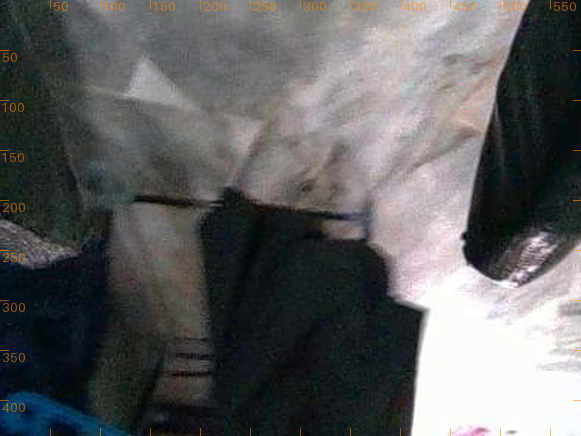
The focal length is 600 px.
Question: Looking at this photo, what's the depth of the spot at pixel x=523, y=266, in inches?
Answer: Maybe 3.2in.

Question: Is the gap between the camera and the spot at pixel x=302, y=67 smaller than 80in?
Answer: Yes

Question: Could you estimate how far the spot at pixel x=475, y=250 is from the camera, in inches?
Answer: It's roughly 3.7in from the lens.

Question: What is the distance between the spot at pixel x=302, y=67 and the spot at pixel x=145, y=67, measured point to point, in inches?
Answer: 10.6in

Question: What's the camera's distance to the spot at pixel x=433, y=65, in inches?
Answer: I'd estimate 39.3in.

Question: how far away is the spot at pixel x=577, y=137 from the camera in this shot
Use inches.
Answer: It's about 2.5in away.

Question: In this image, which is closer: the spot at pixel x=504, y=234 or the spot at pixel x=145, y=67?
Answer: The spot at pixel x=504, y=234, I think.

